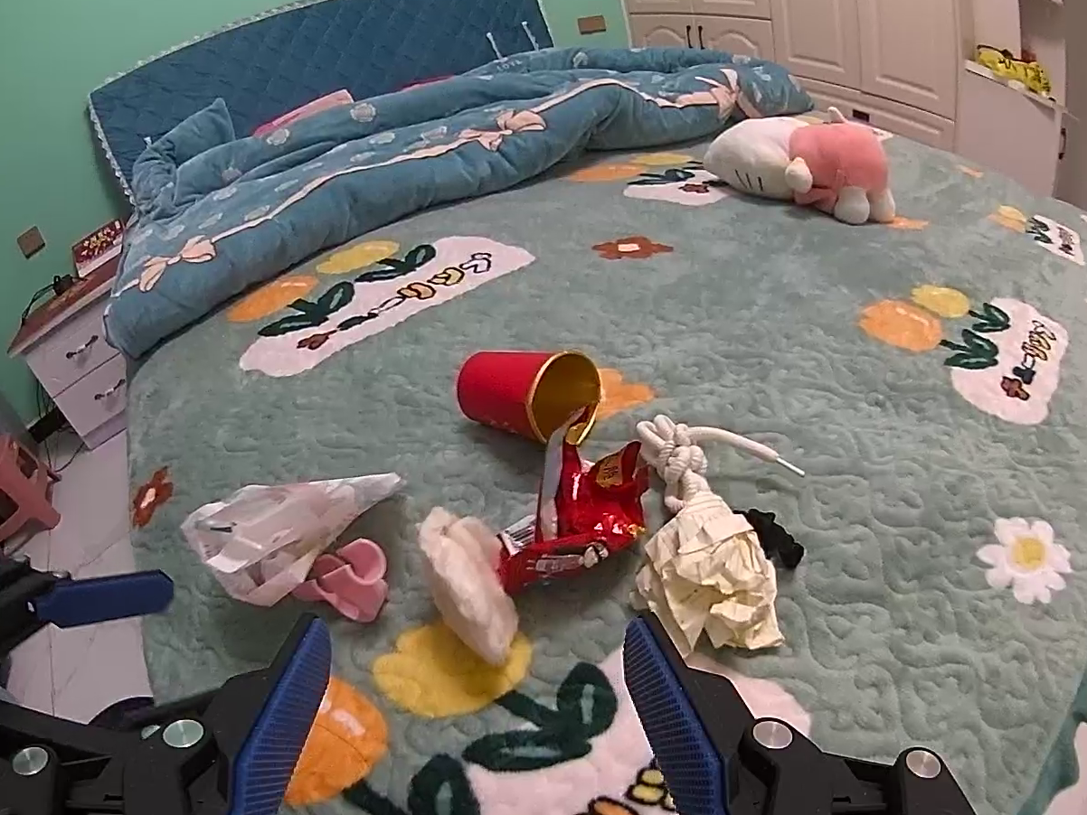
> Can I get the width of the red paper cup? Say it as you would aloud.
Fifty-four millimetres.
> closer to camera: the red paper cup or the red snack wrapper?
The red snack wrapper.
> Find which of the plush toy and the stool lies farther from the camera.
The stool.
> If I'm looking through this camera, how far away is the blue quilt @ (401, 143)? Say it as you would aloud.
Eight hundred sixty-seven millimetres.
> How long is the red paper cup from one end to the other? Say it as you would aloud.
One hundred one millimetres.
